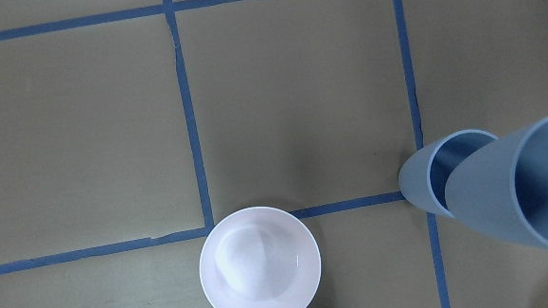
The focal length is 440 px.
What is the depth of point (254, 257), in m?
0.472
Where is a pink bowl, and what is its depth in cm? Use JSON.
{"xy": [259, 268], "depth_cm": 47.2}
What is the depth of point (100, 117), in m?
0.461
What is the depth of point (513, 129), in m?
0.481
